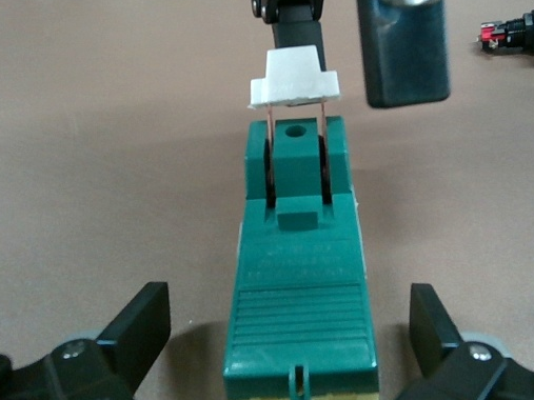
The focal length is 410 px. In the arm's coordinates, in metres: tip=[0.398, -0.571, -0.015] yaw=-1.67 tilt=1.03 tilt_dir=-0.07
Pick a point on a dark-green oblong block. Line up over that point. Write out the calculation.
Dark-green oblong block: at (299, 296)
Where the gripper would land: (289, 307)
Gap right in the image ≈ 0.008 m
Gap up in the image ≈ -0.021 m, after correcting for the viewing angle (in raw pixels, the point is above the landing spot)
Image right, in the arm's axes = (cos(yaw), sin(yaw)) = (cos(-1.67), sin(-1.67)) = (-0.099, -0.995)
Image up, in the arm's axes = (-sin(yaw), cos(yaw)) = (0.995, -0.099)
Move = gap right × image right + gap up × image up = 0.008 × (-0.099, -0.995) + (-0.021) × (0.995, -0.099) = (-0.022, -0.006) m
Target = tip + move = (0.398, -0.571) + (-0.022, -0.006) = (0.376, -0.577) m
Distance to move = √((-0.022)² + (-0.006)²) = 0.023 m
Lined up already (within 0.02 m)? 0.023 ≥ 0.02, so no
